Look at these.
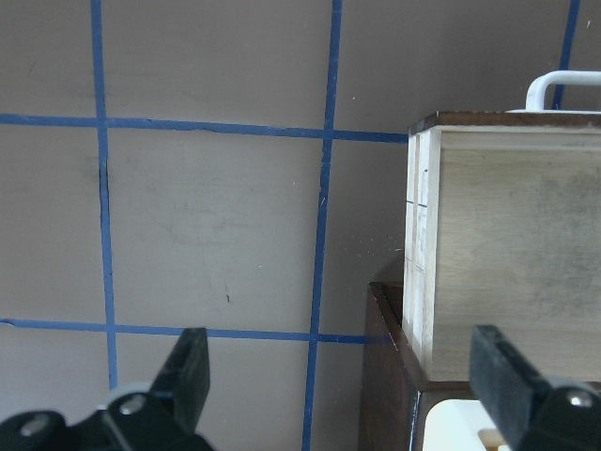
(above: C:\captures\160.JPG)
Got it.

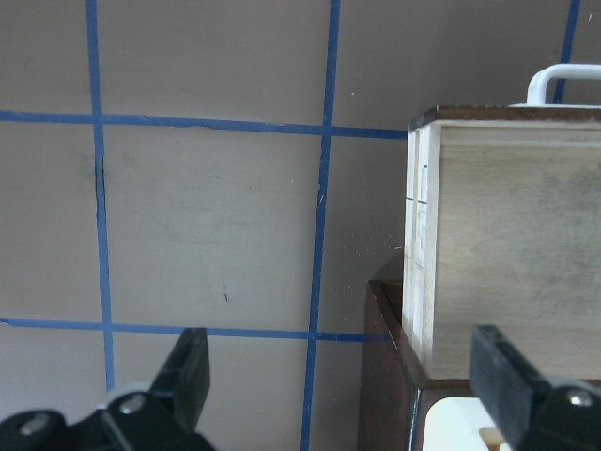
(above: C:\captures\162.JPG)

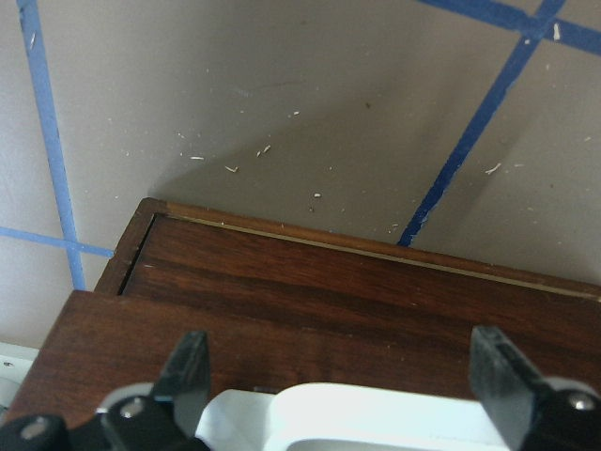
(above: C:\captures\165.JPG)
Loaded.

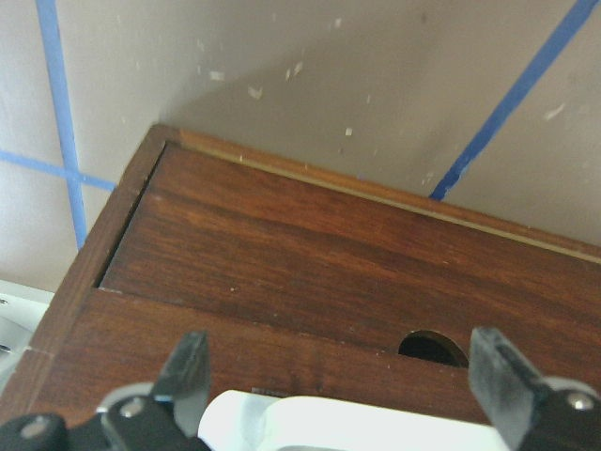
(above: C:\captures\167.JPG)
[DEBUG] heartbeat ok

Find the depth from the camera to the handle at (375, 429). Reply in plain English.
The camera is 17.4 cm from the handle at (375, 429).
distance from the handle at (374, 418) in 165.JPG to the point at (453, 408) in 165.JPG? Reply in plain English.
About 3.6 cm apart.
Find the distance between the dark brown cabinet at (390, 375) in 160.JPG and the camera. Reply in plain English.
Estimated at 38.3 cm.
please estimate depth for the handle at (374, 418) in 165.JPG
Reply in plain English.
That's 18.6 cm.
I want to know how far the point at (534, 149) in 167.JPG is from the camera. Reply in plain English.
Close to 24.7 cm.
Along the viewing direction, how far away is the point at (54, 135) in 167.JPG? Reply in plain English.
28.4 cm.
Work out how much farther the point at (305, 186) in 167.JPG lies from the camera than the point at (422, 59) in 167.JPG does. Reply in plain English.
It's 4.7 cm farther away.
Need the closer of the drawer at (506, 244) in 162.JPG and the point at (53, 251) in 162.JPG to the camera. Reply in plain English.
That would be the drawer at (506, 244) in 162.JPG.
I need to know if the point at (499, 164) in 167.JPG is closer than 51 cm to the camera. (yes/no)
Yes
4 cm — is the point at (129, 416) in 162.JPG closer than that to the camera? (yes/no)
No
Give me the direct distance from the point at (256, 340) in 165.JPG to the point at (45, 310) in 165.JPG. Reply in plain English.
The distance is about 28.2 cm.
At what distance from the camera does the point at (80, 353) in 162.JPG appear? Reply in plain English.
About 51.5 cm from the camera.
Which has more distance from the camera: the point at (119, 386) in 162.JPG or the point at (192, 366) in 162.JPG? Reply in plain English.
Looks like the point at (119, 386) in 162.JPG.
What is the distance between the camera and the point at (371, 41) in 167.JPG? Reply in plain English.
Looks like 21.2 cm.
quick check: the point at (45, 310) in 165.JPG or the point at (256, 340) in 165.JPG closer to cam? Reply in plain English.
The point at (256, 340) in 165.JPG is closer.
